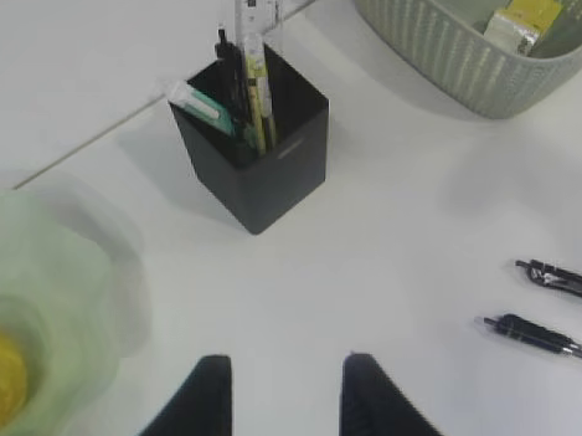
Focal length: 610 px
Query: How much reach is still needed along the approach axis to get level with the basket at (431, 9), in inches? Just the number.
Result: 13.6
Query: Looking at this frame, how far are the fingertips from the black pen at (511, 326), in inches? Just the number.
Result: 13.0
Query: Along the approach axis only, how far from the fingertips to the pen holder at (257, 186), in inches? Just the number.
Result: 10.8
Query: The pen holder at (257, 186) is on the left or the right of the end effector?
Result: left
Query: Are the gripper and the basket aligned to within 1.9 inches? (yes/no)
Result: no
